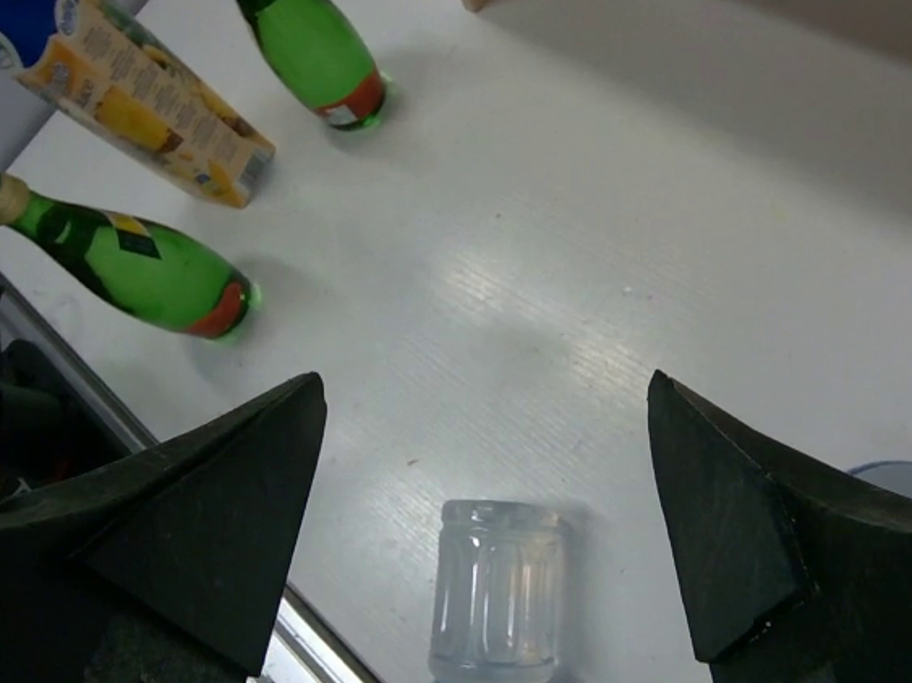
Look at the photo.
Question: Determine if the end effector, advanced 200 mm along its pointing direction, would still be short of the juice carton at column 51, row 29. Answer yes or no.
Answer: Yes

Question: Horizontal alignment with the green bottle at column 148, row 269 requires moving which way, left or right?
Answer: Left

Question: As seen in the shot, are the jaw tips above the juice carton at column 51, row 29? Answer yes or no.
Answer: No

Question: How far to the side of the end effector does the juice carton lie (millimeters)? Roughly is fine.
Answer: Left by 261 mm

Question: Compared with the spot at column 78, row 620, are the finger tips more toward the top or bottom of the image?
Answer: Top

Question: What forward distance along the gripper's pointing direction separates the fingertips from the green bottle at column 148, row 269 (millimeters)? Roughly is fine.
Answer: 199 mm

